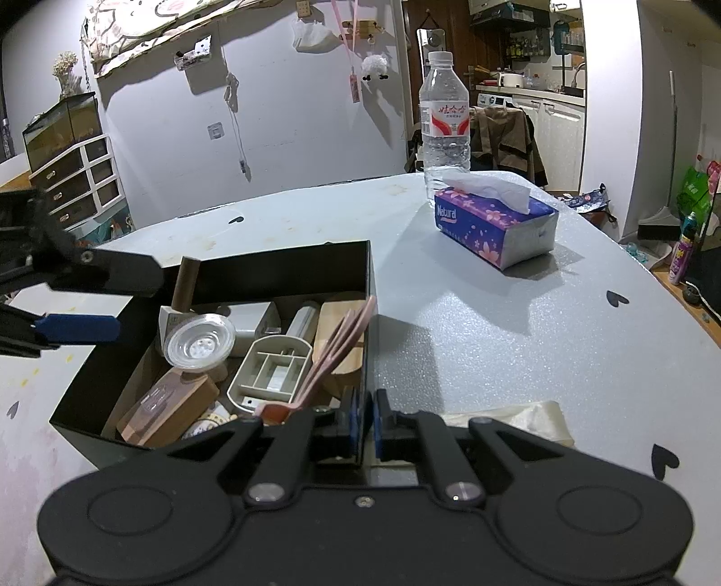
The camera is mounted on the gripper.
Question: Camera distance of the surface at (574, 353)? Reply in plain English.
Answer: The range from the camera to the surface at (574, 353) is 0.221 metres.

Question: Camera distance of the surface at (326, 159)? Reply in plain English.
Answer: The range from the camera to the surface at (326, 159) is 1.086 metres.

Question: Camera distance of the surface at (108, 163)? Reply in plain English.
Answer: The range from the camera to the surface at (108, 163) is 0.918 metres.

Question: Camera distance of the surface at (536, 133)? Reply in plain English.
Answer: The range from the camera to the surface at (536, 133) is 1.802 metres.

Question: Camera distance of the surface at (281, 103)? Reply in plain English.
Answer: The range from the camera to the surface at (281, 103) is 0.946 metres.

